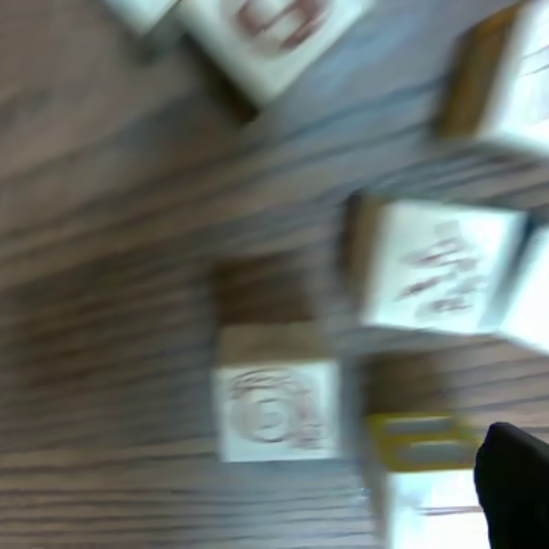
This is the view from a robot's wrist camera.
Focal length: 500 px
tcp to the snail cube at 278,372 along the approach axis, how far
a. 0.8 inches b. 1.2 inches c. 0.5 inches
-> b.
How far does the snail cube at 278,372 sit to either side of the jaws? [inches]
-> Right: 0.7 inches
